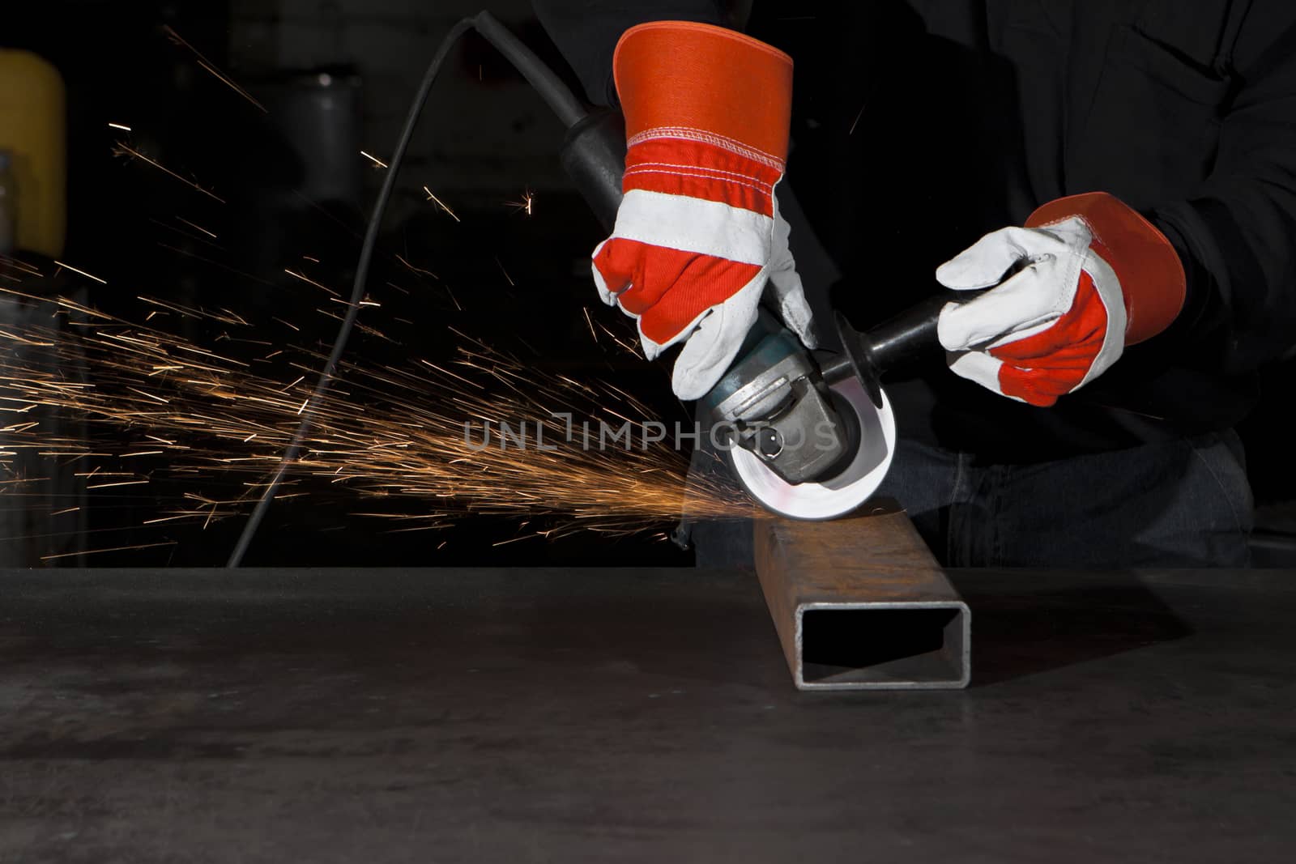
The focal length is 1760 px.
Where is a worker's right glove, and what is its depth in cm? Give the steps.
Position in the image: (700, 194)
Endpoints: (697, 23), (700, 394)
Span in pixels = sqrt((700 - 697)**2 + (394 - 23)**2) = 371 px
Real span ~ 24.7 cm
Distance = focal length * real span / span in pixels = 1760 * 24.7 / 371 = 117.2 cm
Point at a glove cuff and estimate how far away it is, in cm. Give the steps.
Position in the image: (705, 88)
Endpoints: (613, 57), (790, 117)
Span in pixels = sqrt((790 - 613)**2 + (117 - 57)**2) = 187 px
Real span ~ 12.5 cm
Distance = focal length * real span / span in pixels = 1760 * 12.5 / 187 = 117.6 cm
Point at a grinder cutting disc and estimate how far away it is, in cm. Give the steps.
Position in the image: (844, 481)
Endpoints: (762, 504), (894, 423)
Span in pixels = sqrt((894 - 762)**2 + (504 - 423)**2) = 155 px
Real span ~ 10.9 cm
Distance = focal length * real span / span in pixels = 1760 * 10.9 / 155 = 123.8 cm
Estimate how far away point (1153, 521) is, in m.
1.507
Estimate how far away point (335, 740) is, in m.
0.982
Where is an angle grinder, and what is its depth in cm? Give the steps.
Position in the image: (781, 380)
Endpoints: (570, 127), (878, 485)
Span in pixels = sqrt((878 - 570)**2 + (485 - 127)**2) = 472 px
Real span ~ 31.7 cm
Distance = focal length * real span / span in pixels = 1760 * 31.7 / 472 = 118.2 cm
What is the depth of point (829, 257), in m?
1.494
